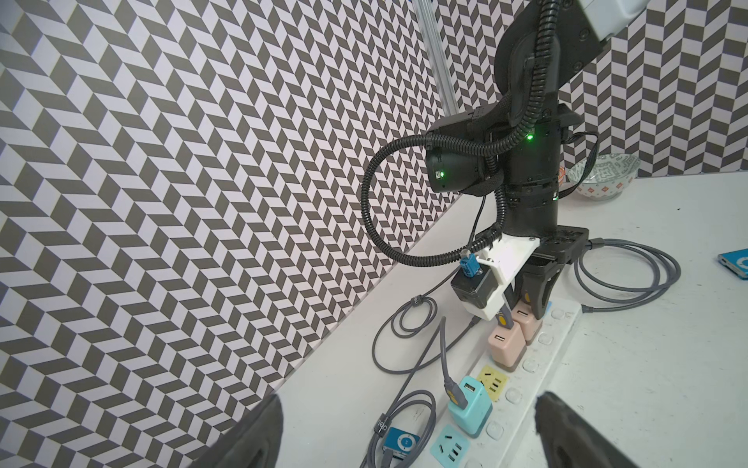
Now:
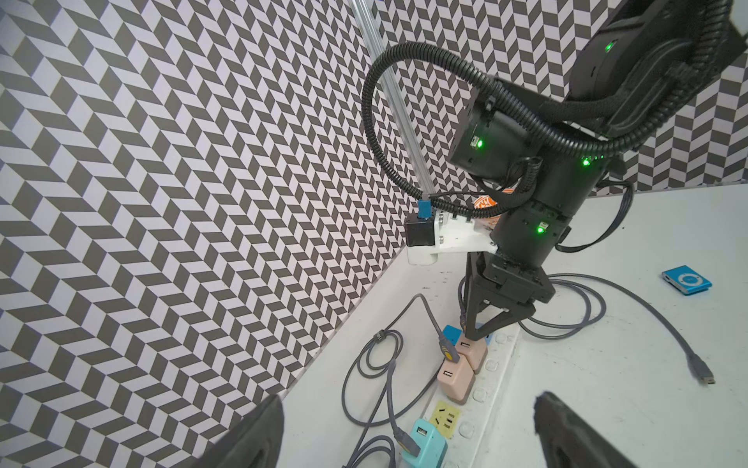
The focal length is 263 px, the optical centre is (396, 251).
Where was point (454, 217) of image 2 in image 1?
moved
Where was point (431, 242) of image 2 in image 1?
moved
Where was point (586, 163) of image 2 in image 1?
moved
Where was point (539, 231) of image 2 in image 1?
moved
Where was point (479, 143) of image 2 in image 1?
moved
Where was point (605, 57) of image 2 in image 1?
moved
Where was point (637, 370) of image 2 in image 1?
[677, 347]
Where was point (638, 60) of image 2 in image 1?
moved
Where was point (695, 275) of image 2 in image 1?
out of view
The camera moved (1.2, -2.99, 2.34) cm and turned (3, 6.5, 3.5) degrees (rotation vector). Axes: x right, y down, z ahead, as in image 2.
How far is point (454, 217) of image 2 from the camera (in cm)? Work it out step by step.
Same point in image 1: it moved, so can't triangulate
Depth ≈ 27.3 cm
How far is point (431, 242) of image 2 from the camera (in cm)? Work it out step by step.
Same point in image 1: it moved, so can't triangulate
Depth ≈ 27.1 cm
